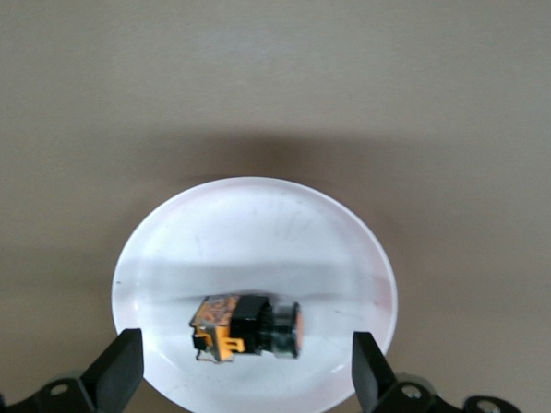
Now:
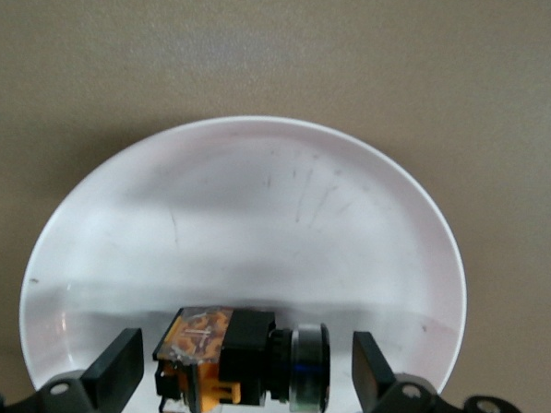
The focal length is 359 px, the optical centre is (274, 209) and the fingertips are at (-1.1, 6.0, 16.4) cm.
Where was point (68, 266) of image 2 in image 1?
[136, 273]
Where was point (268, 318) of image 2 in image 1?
[261, 300]
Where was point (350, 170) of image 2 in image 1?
[307, 200]
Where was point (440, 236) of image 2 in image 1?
[370, 242]
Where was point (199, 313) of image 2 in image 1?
[218, 299]
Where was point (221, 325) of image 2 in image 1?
[232, 305]
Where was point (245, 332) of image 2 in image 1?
[246, 309]
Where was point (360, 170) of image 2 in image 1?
[313, 200]
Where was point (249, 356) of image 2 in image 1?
[247, 323]
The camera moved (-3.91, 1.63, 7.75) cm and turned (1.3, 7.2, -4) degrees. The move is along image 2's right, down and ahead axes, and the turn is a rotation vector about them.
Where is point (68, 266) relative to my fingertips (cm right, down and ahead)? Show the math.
Match in image 1: (136, 273)
Lens distortion: small
With the camera's turn undone = (136, 273) rotated by (-1.3, -7.2, 4) degrees = (76, 273)
Disparity in x = 76 - 68 = 8 px, too small to triangulate
Depth by eye ≈ 14.5 cm
Right of the camera = (x - centre x) · depth / focal length = (68 - 274) · 14.5 / 359 = -8.3 cm
Down from the camera = (y - centre y) · depth / focal length = (266 - 209) · 14.5 / 359 = 2.3 cm
From the fingertips = (right, down, depth) - fingertips = (-8.3, 2.3, 14.5) - (-1.1, 6.0, 16.4) = (-7.2, -3.7, -1.9) cm
Is that point where the fingertips would close? no
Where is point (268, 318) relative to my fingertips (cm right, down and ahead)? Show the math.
Match in image 1: (261, 300)
Lens distortion: small
With the camera's turn undone = (261, 300) rotated by (-1.3, -7.2, 4) degrees = (208, 307)
Disparity in x = 208 - 268 = -60 px
Pixels from centre = 208 - 274 = -66 px
Depth = (focal length · move right - pixels from centre · move ahead) / disparity = (359 · (-3.91) - (-66) · 7.75) / (-60) = (-1403.69 - (-511.5)) / (-60) = -892.19 / (-60) = 14.9 cm
Right of the camera = (x - centre x) · depth / focal length = (268 - 274) · 14.9 / 359 = -0.2 cm
Down from the camera = (y - centre y) · depth / focal length = (318 - 209) · 14.9 / 359 = 4.5 cm
From the fingertips = (right, down, depth) - fingertips = (-0.2, 4.5, 14.9) - (-1.1, 6.0, 16.4) = (0.9, -1.5, -1.5) cm
Is that point where the fingertips would close? maybe
